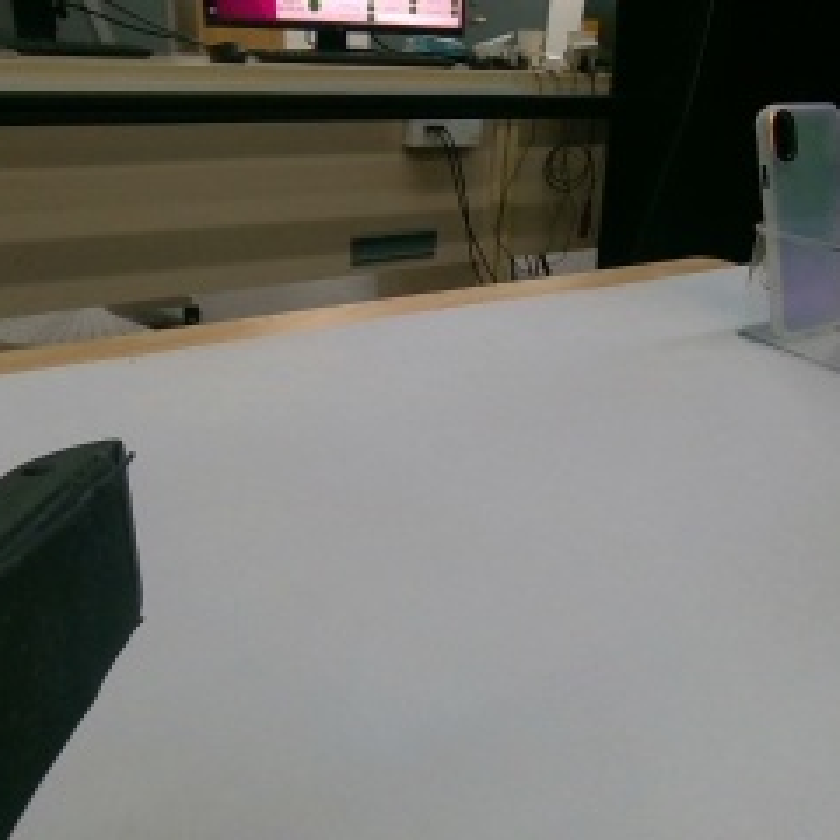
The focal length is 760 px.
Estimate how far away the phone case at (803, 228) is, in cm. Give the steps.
Actual size ≈ 14.7 cm
Edges: (803, 103), (803, 334)
Size in pixels = 334 − 103 = 231 px
Distance = focal length × actual size ÷ size in pixels = 760 × 14.7 ÷ 231 = 48.4 cm
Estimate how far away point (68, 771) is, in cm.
19.1
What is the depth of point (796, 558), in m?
0.283
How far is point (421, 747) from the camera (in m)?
0.201
